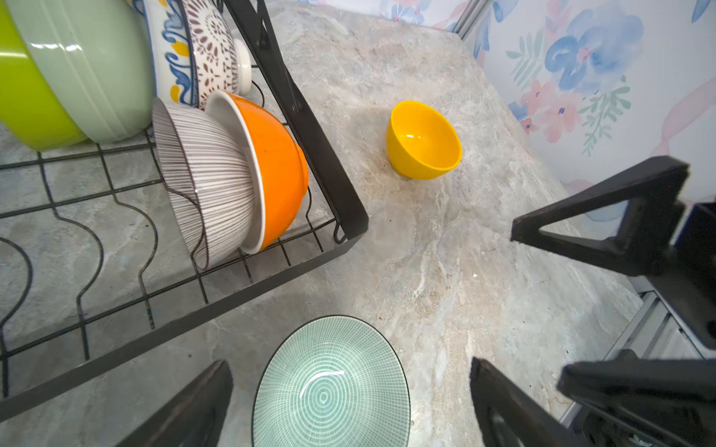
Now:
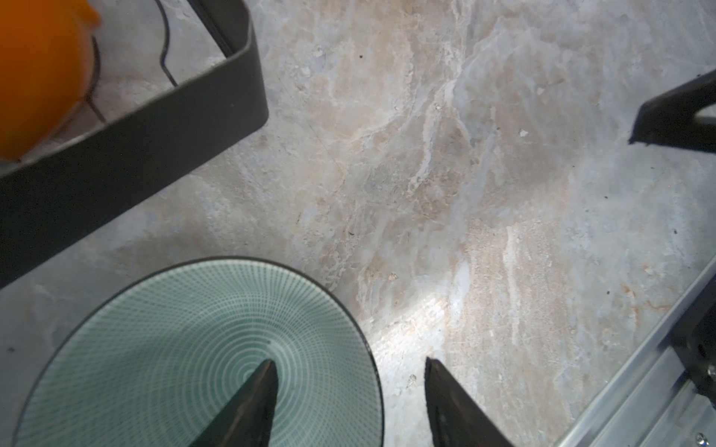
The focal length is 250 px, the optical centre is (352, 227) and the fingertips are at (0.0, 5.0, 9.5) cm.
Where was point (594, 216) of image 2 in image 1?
[518, 332]
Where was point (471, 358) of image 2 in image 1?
[447, 416]
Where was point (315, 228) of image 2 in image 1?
[361, 311]
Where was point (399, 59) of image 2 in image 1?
[409, 224]
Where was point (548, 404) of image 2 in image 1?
out of view
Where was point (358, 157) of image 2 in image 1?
[386, 274]
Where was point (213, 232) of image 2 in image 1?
[307, 304]
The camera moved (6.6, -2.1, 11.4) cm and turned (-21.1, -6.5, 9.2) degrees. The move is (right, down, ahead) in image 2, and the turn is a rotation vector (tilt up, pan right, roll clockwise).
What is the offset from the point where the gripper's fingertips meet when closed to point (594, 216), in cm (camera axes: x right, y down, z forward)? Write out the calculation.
In image 1: (518, 332)
Lens distortion: small
Without the rotation = (518, 332) rotated by (21.1, 6.5, -9.2) degrees = (558, 209)
Disparity in x = 558 - 594 = -36 px
Pixels from centre = 558 - 352 = 206 px
Depth = (focal length * move right - pixels from centre * move ahead) / disparity = (250 * 6.6 - 206 * 11.4) / (-36) = (1650 - 2348.4) / (-36) = -698.4 / (-36) = 19.4 cm
Right of the camera = (x - centre x) * depth / focal length = (594 - 352) * 19.4 / 250 = 18.8 cm
Down from the camera = (y - centre y) * depth / focal length = (216 - 227) * 19.4 / 250 = -0.9 cm
Offset = (right, down, depth) - fingertips = (18.8, -0.9, 19.4) - (0.0, 5.0, 9.5) = (18.8, -5.9, 9.9) cm
If I closed now, would that point be between the fingertips? no
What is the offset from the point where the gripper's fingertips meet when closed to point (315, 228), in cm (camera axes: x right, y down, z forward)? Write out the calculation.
In image 1: (361, 311)
Lens distortion: small
Without the rotation = (361, 311) rotated by (21.1, 6.5, -9.2) degrees = (394, 212)
Disparity in x = 394 - 315 = 79 px
Pixels from centre = 394 - 352 = 42 px
Depth = (focal length * move right - pixels from centre * move ahead) / disparity = (250 * 6.6 - 42 * 11.4) / 79 = (1650 - 478.8) / 79 = 1171.2 / 79 = 14.8 cm
Right of the camera = (x - centre x) * depth / focal length = (315 - 352) * 14.8 / 250 = -2.2 cm
Down from the camera = (y - centre y) * depth / focal length = (228 - 227) * 14.8 / 250 = 0.1 cm
Offset = (right, down, depth) - fingertips = (-2.2, 0.1, 14.8) - (0.0, 5.0, 9.5) = (-2.2, -4.9, 5.3) cm
If I closed now, would that point be between the fingertips? no
